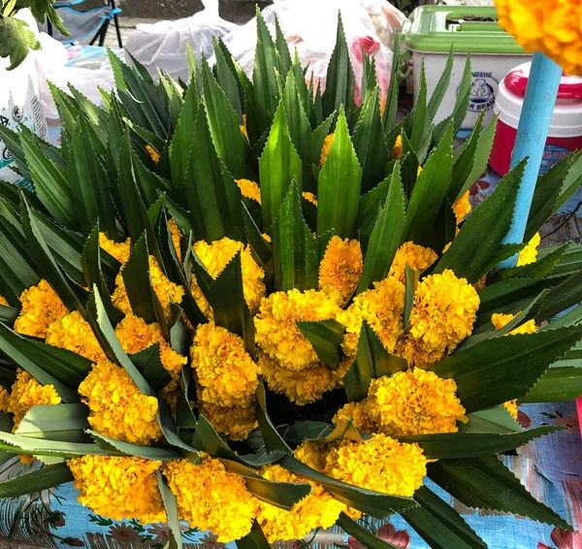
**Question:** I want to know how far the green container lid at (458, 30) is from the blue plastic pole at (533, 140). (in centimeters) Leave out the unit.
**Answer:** 70.2

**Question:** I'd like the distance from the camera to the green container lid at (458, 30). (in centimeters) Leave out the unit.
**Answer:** 143.6

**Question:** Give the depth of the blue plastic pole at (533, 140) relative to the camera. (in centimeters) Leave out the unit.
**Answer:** 80.2

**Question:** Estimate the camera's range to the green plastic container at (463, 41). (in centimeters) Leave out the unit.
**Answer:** 139.3

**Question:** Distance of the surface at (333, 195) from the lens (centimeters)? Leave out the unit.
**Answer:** 90.7

